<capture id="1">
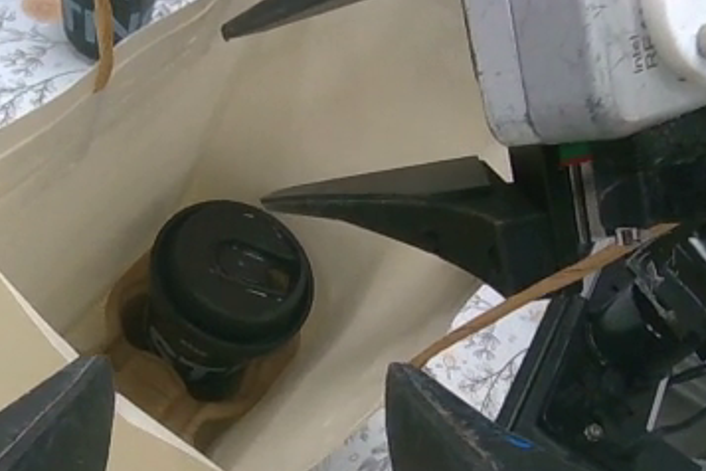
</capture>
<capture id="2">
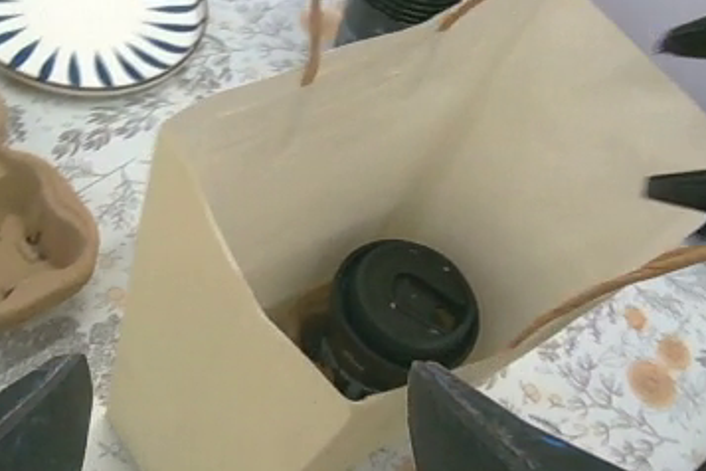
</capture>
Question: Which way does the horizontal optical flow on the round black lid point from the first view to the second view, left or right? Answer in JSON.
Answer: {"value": "right"}

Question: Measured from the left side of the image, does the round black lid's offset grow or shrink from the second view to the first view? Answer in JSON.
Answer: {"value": "shrink"}

